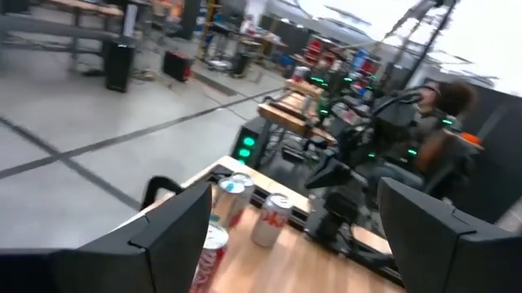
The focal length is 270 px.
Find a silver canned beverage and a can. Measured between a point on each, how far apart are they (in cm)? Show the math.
Silver canned beverage: at (229, 202), depth ~ 56.6 cm
Can: at (276, 210), depth ~ 59.0 cm
Offset across the image ~ 10.3 cm
Depth offset = 59.0 - 56.6 = 2.4 cm
Total distance = sqrt(offset across the image**2 + depth offset**2) = sqrt(10.3**2 + 2.4**2) = 10.6 cm
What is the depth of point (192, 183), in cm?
72.4
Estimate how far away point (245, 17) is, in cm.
540.2
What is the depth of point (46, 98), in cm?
256.8
